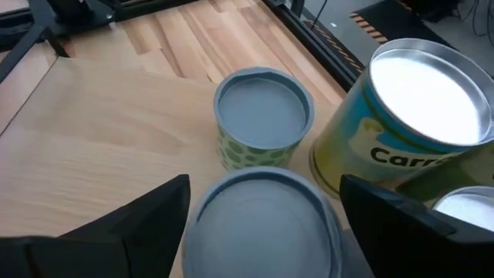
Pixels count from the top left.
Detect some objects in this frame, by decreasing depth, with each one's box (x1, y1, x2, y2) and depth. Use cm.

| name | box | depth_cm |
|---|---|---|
| green patterned cup | [214, 67, 314, 171] | 17.0 |
| metal can | [396, 143, 494, 202] | 13.9 |
| metal can | [310, 39, 494, 193] | 12.3 |

